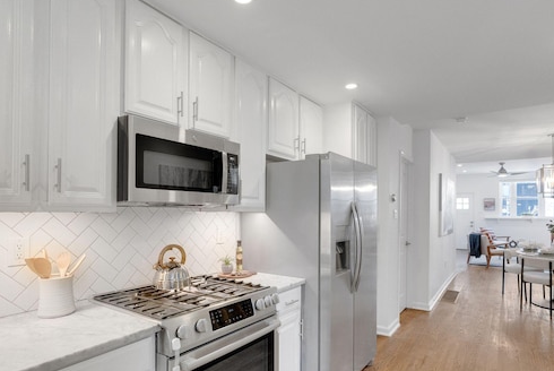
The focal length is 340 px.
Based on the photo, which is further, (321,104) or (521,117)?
(521,117)

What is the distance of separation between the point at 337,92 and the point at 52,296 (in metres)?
2.59

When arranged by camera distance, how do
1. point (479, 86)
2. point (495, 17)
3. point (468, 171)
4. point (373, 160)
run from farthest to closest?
point (468, 171)
point (373, 160)
point (479, 86)
point (495, 17)

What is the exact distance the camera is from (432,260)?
4886 mm

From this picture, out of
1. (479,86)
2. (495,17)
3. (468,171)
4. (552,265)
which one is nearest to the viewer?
(495,17)

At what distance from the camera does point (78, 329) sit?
4.54ft

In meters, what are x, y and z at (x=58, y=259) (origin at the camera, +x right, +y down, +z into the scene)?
(-1.04, 0.36, 1.64)

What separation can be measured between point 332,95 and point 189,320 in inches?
94.2

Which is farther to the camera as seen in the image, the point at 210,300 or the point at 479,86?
the point at 479,86

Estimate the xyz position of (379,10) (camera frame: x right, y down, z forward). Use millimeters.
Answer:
(558, -941, 1898)

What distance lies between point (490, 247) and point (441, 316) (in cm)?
476

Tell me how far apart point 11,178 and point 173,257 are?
1.05 meters

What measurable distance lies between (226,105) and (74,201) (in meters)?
1.12

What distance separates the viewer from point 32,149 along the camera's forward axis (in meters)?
1.41

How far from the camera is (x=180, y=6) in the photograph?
75.4 inches

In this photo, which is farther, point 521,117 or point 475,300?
point 475,300

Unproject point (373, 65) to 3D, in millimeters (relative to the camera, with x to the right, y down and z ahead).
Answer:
(725, -891, 2585)

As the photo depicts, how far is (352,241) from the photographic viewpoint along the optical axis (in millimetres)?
2613

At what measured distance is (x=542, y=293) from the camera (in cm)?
558

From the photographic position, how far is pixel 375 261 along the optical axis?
3.09 meters

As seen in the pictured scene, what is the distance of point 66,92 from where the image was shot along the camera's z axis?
4.99 ft

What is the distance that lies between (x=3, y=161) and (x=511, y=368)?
3.97m

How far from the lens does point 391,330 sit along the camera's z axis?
381cm
